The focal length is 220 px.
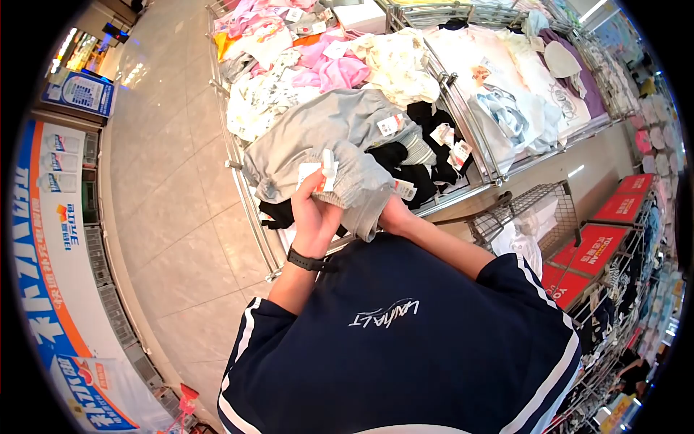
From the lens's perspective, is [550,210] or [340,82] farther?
[550,210]

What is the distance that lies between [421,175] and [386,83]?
312mm

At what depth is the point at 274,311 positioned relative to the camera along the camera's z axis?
350mm

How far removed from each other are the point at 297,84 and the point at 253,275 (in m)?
1.475

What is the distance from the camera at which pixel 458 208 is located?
145.6cm

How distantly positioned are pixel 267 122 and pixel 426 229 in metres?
0.569

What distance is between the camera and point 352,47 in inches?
22.78

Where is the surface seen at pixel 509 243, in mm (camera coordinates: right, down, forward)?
(667, 99, 787)

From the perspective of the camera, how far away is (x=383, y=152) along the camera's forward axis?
0.590 meters

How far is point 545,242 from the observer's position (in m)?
0.938

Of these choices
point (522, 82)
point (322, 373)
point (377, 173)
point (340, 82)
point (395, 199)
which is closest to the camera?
point (322, 373)

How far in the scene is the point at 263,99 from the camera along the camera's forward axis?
0.586m

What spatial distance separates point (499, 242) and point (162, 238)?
2.494 metres

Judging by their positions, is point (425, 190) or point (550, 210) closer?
point (425, 190)

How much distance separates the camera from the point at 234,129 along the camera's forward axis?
0.650 meters

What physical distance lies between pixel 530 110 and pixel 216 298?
240.1 centimetres

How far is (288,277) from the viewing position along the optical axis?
0.362 meters

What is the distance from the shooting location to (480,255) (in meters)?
0.363

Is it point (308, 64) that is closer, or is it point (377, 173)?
point (377, 173)

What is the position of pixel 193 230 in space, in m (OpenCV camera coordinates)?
(-1.379, 0.083, 1.527)

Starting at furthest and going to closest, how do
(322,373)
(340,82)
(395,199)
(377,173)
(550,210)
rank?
(550,210), (340,82), (395,199), (377,173), (322,373)

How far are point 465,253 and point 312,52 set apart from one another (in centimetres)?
73.8

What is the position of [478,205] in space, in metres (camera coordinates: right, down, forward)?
(0.869, -0.109, 1.393)
